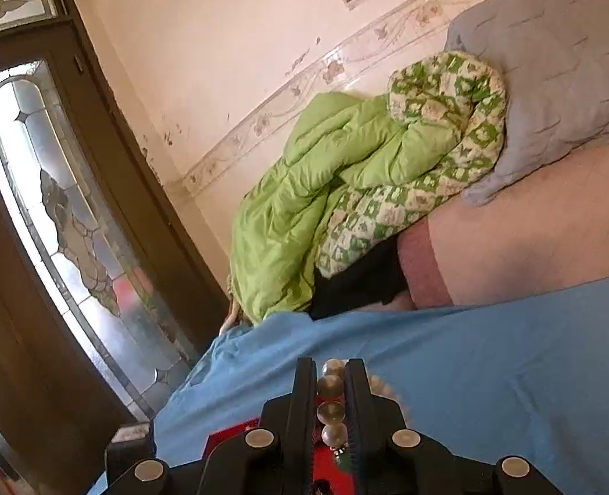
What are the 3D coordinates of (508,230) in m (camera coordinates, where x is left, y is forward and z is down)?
(-0.330, 0.513, -0.032)

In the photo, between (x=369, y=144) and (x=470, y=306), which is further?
(x=369, y=144)

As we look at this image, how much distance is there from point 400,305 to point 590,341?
0.427 meters

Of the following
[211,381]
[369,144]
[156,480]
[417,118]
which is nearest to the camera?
[156,480]

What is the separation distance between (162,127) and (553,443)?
1.530 m

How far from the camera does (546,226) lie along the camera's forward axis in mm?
467

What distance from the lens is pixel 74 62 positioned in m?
1.151

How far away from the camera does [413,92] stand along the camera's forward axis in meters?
0.575

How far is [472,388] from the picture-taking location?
0.383 m

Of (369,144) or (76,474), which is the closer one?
(369,144)

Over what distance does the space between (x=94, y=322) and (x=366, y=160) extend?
3.215 ft

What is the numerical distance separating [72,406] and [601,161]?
1.432 m

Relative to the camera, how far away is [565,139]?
417 millimetres

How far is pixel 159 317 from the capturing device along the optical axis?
120.5 centimetres

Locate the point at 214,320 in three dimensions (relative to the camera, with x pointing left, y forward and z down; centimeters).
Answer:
(35.7, 135.1, 28.4)

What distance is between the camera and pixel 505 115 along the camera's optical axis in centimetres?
48.4

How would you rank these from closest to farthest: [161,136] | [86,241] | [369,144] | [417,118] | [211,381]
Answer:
[417,118]
[369,144]
[211,381]
[86,241]
[161,136]

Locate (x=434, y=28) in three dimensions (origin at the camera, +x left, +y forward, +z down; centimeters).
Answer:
(-28.9, 67.1, -51.2)

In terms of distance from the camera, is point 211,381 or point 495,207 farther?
point 211,381

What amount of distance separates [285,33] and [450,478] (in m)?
1.063

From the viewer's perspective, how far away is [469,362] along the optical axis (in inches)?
17.11

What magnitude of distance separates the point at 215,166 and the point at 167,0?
2.332ft

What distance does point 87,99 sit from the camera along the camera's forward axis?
1179mm
